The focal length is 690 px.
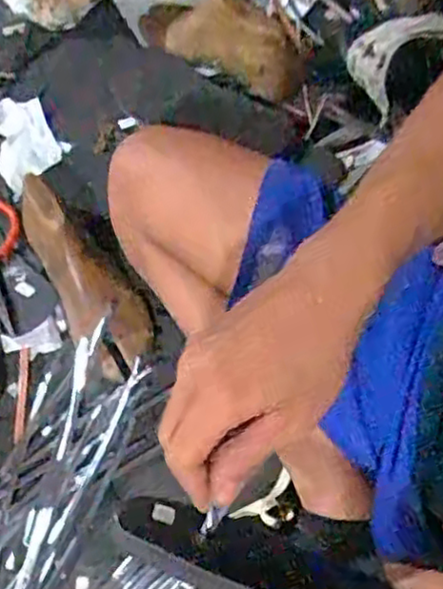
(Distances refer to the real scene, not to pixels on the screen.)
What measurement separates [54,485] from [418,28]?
24.37 inches

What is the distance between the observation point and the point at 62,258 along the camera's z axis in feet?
2.357

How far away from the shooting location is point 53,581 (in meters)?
0.594

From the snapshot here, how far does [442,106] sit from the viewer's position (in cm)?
39.4

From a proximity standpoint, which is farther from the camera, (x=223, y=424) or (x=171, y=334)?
(x=171, y=334)

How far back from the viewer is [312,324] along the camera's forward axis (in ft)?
1.147

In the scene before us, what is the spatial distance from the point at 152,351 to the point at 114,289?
7.4 cm

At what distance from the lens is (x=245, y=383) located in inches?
13.38

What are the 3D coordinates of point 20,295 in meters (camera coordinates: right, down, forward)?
(-0.212, 0.002, 0.735)

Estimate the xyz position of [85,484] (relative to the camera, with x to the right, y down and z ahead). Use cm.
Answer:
(-13.2, 18.3, 64.2)

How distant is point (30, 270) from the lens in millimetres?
755

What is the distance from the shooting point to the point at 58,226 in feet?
2.353

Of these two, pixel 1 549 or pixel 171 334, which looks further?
pixel 171 334

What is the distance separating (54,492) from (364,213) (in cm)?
41.9

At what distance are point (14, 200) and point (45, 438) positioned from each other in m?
0.322

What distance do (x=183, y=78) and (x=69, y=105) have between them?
0.147 m

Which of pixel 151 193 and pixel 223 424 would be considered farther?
pixel 151 193

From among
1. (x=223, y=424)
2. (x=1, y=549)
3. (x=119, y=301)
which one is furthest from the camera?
(x=119, y=301)

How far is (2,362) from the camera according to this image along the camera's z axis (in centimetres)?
68.9

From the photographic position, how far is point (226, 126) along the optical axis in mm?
893

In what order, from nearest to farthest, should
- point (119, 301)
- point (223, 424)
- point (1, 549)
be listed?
point (223, 424) → point (1, 549) → point (119, 301)

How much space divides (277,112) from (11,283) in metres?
0.378

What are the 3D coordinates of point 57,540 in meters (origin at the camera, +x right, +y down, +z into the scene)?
(-0.155, 0.231, 0.614)
